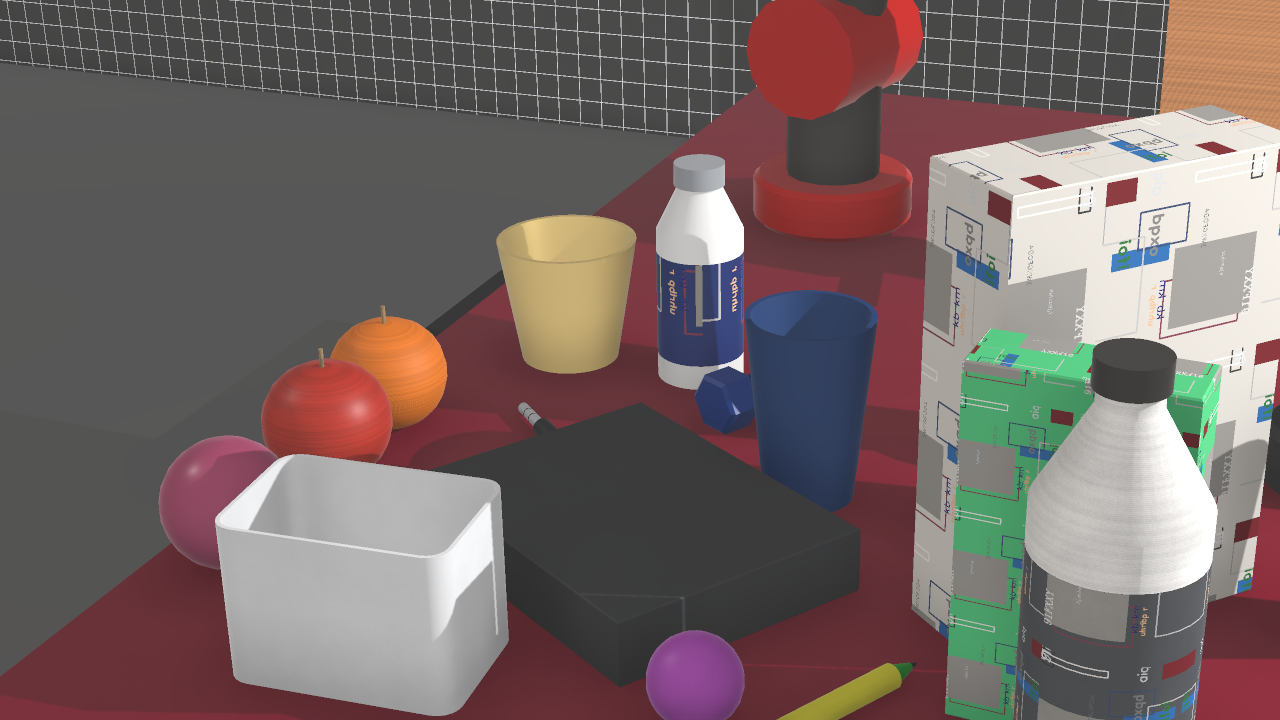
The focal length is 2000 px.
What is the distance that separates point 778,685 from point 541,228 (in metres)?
0.43

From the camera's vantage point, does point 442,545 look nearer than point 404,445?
Yes

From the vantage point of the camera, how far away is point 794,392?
39.67 inches

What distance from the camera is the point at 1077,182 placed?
2.706 feet

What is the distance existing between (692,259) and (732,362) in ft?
0.24

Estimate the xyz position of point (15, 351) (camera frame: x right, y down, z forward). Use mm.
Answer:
(-1077, -15, 3448)

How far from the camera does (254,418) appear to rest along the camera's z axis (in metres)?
3.18

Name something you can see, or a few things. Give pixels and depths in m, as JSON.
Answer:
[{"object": "bolt", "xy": [726, 400], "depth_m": 1.119}]

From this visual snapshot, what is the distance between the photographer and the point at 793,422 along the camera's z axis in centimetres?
101.7

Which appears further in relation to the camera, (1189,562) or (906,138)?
(906,138)

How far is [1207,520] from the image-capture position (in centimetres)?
73.6

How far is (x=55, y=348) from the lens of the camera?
3457 mm

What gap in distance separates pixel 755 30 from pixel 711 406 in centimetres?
36.2

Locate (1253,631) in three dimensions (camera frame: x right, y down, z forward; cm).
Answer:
(28.5, 12.6, 93.0)

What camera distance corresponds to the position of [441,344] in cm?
125.7

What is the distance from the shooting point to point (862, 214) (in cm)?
139.9

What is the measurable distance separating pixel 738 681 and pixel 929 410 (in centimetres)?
15.3

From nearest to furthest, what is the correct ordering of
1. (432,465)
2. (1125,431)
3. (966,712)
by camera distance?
1. (1125,431)
2. (966,712)
3. (432,465)
